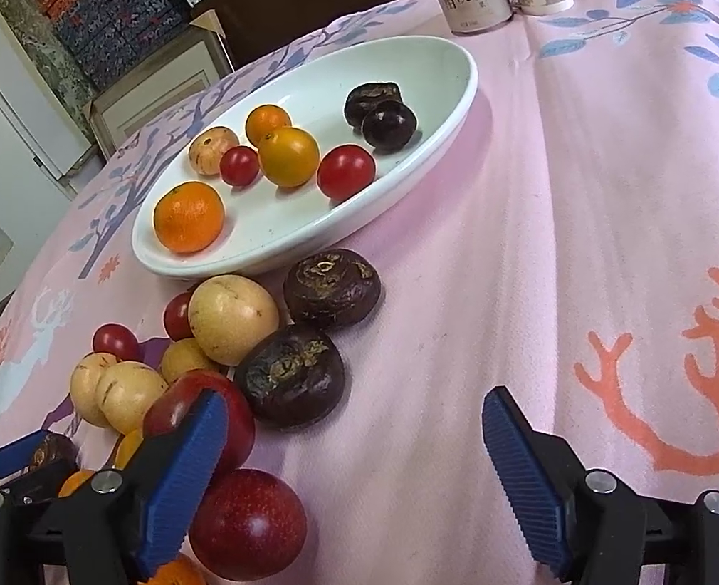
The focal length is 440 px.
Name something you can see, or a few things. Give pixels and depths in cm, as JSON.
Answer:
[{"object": "red plum", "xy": [248, 525], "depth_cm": 11.4}]

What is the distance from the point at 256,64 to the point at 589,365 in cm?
61.7

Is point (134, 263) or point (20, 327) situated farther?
point (20, 327)

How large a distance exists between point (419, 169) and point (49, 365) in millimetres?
339

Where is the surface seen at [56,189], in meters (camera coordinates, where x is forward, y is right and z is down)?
(1.249, -1.069, -0.355)

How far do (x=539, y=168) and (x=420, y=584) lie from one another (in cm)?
18.3

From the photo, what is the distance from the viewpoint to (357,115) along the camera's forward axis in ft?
0.874

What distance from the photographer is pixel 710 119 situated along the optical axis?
0.149 metres

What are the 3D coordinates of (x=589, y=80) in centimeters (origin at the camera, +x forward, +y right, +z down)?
(21.6, 13.9, -12.7)

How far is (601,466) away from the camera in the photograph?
106mm

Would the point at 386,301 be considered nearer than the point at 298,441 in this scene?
No

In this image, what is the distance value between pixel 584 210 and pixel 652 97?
0.303 ft

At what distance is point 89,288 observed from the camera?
1.166ft

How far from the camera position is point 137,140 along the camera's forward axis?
2.137ft

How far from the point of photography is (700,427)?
0.314 ft

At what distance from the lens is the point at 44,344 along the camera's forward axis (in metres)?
0.336

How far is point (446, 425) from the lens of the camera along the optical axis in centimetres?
14.0

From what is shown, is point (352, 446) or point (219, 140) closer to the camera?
point (352, 446)
